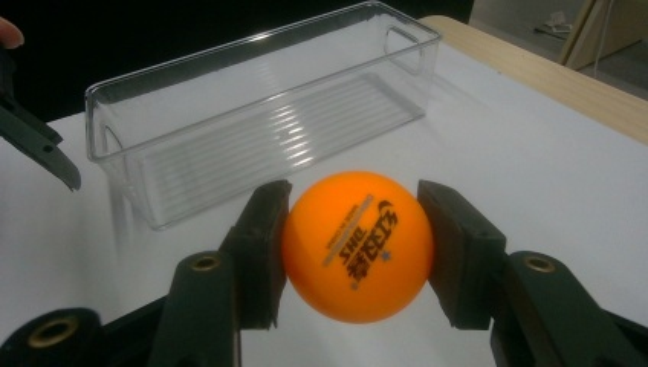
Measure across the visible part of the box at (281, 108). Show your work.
True size ~ 24.3 cm
Opposite edges: (99, 164), (432, 63)
Size in the image = sqrt((432 - 99)**2 + (164 - 63)**2) = 348 px
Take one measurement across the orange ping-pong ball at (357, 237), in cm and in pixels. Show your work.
True size ~ 3.6 cm
Opposite edges: (357, 172), (357, 321)
Size in the image = 321 - 172 = 149 px
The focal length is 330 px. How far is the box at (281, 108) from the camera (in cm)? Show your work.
Depth = focal length * true size / size in the image = 330 * 24.3 / 348 = 23.0 cm
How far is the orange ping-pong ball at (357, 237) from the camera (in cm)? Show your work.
Depth = focal length * true size / size in the image = 330 * 3.6 / 149 = 8.0 cm
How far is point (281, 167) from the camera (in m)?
0.271
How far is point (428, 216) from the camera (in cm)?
8.6
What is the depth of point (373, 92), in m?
0.255
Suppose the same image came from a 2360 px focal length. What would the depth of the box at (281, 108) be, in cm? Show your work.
Depth = focal length * true size / size in the image = 2360 * 24.3 / 348 = 164.8 cm
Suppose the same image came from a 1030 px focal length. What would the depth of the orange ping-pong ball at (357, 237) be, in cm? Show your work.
Depth = focal length * true size / size in the image = 1030 * 3.6 / 149 = 24.9 cm
